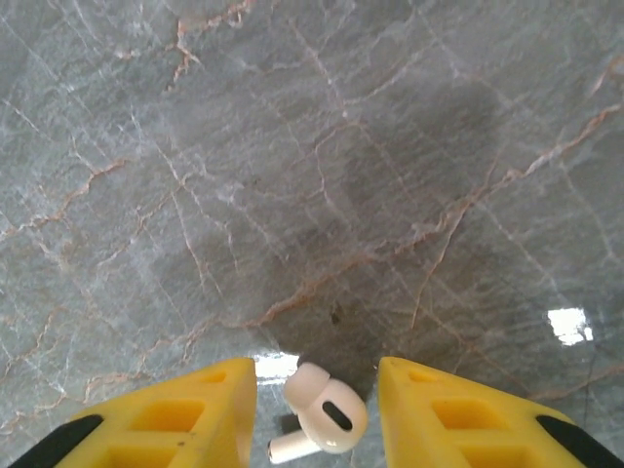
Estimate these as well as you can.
camera depth of the grey stone-patterned table at (322, 146):
3.4 inches.
distance camera to pixel (105, 75):
3.8 inches.
real distance pixel (98, 420) to pixel (583, 87):
4.1 inches.
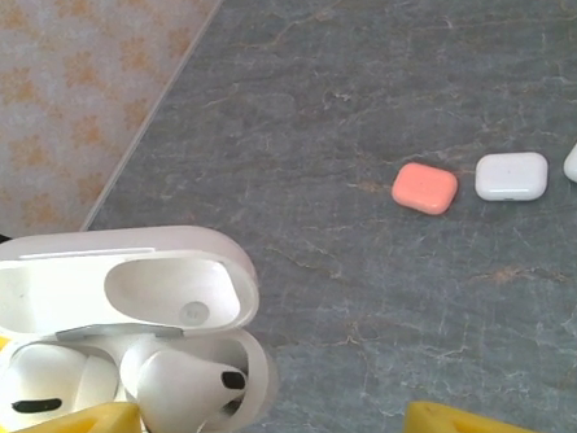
camera depth of the open charging case at (110, 291):
3.7 inches.
distance camera to pixel (279, 241):
22.6 inches.
real distance the earbud at (180, 385) to pixel (230, 296):
0.8 inches.
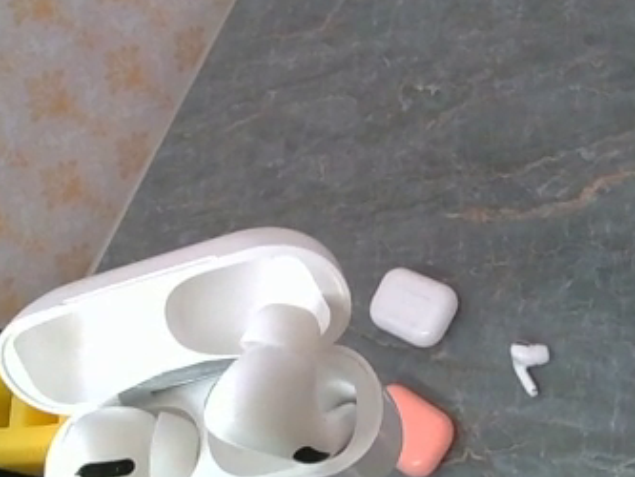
camera depth of the open charging case at (172, 327):
4.6 inches.
distance camera to pixel (328, 365):
4.6 inches.
real distance the open charging case at (172, 327) to the proud earbud at (258, 394):
0.8 inches.
